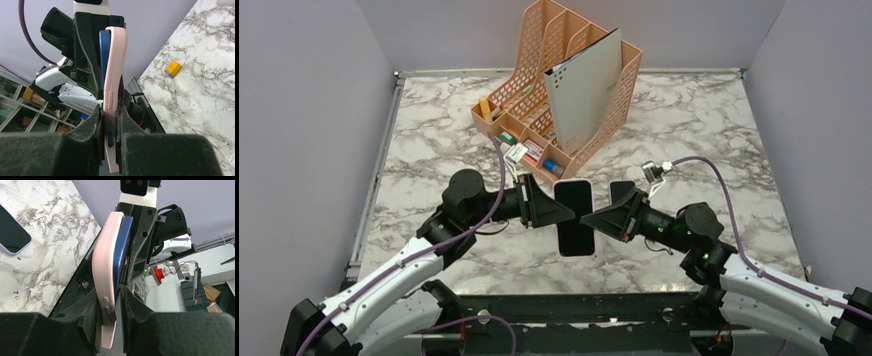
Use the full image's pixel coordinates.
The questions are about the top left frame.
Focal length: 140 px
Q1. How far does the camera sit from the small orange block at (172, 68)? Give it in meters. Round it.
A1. 0.49 m

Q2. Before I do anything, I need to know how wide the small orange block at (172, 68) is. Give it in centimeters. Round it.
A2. 5 cm

